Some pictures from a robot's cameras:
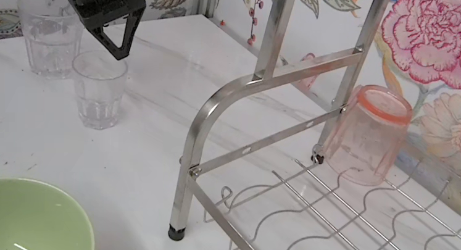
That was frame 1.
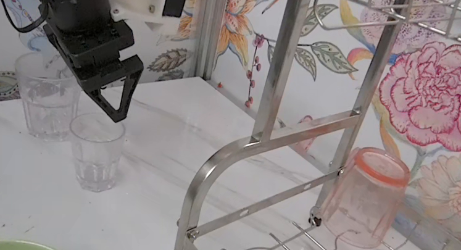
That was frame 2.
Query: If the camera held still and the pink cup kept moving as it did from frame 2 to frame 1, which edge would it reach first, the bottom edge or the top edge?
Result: The top edge
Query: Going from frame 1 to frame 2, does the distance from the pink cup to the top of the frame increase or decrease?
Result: Increase
